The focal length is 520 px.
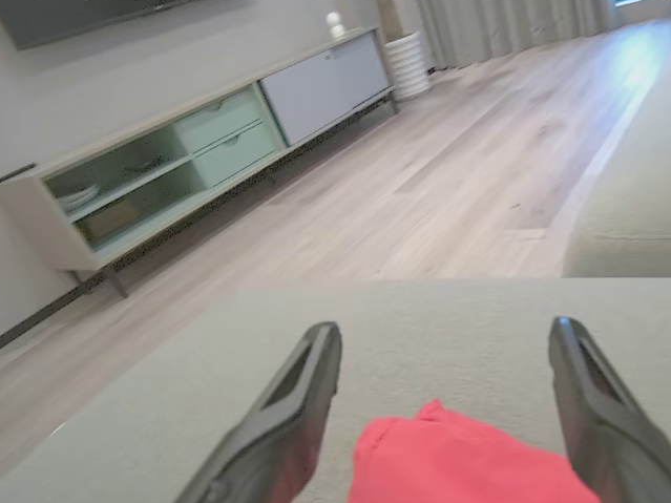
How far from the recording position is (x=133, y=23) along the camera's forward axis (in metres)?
2.46

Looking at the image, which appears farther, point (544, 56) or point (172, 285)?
point (544, 56)

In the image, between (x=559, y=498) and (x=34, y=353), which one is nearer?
(x=559, y=498)

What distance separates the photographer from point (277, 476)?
7.7 centimetres

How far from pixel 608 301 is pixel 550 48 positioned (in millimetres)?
3454

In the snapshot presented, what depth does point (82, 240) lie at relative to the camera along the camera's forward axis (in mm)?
2015

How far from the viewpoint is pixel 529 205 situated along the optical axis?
1427mm

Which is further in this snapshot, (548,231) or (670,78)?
(548,231)

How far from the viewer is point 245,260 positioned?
194.0cm

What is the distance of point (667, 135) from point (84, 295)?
88.04 inches

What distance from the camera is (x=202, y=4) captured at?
268.0 centimetres

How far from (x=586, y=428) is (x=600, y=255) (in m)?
0.52

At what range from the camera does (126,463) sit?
0.45m

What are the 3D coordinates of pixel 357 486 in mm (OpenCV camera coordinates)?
(11, 126, 271)

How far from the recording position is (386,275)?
1.40 metres

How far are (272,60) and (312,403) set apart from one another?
3065 millimetres

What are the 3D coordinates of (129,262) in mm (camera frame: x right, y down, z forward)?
(-875, 53, 2447)

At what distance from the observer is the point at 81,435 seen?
20.94 inches

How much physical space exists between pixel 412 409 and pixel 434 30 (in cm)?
403.2

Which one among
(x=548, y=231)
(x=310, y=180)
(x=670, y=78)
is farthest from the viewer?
(x=310, y=180)

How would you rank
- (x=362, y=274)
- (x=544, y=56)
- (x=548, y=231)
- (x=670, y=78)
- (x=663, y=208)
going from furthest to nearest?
1. (x=544, y=56)
2. (x=362, y=274)
3. (x=548, y=231)
4. (x=670, y=78)
5. (x=663, y=208)

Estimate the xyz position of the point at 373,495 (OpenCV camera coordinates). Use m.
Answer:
(0.019, 0.125, 0.258)

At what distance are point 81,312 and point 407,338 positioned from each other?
198.5 cm
